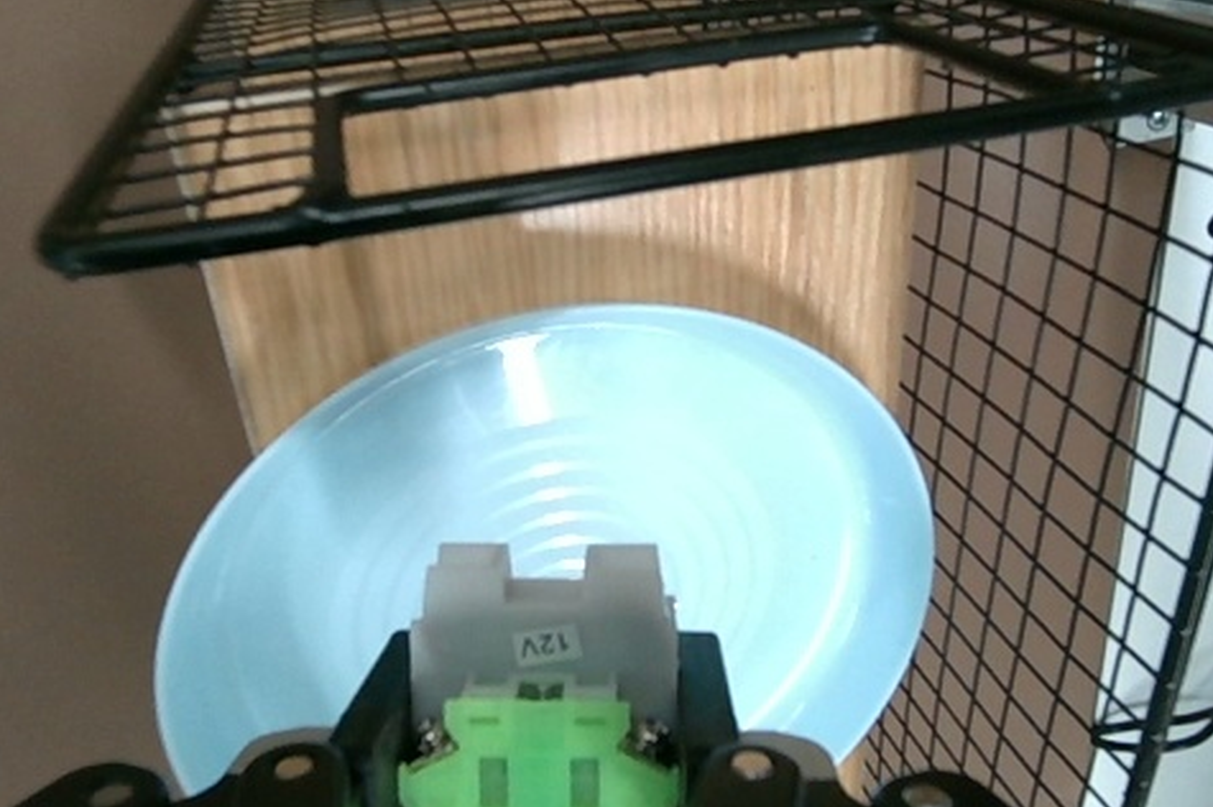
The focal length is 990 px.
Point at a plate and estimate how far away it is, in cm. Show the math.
Pixel: (545, 432)
Edges: (187, 558), (929, 520)
Size in pixels = sqrt((929 - 187)**2 + (558 - 520)**2) = 743 px
Real size ~ 16.9 cm
Distance from the camera = focal length * real size / size in pixels = 990 * 16.9 / 743 = 22.5 cm
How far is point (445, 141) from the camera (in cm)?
16.3
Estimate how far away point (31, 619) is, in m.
0.394
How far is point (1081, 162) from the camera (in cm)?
42.9
